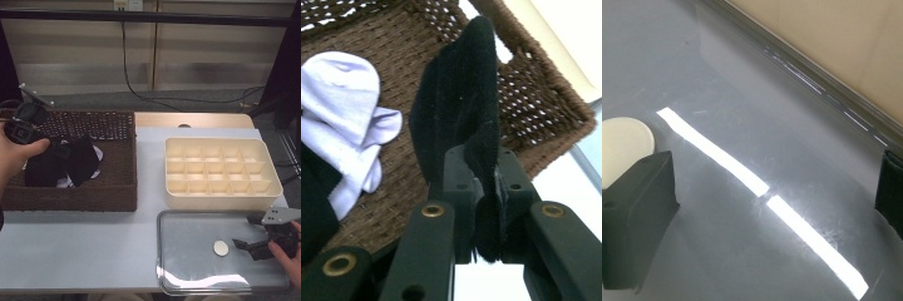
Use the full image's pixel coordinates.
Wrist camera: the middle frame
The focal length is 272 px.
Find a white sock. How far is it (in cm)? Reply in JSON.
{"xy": [344, 126], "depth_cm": 25.4}
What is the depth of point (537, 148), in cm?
27.3
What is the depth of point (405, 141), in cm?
29.9
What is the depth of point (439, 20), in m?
0.313
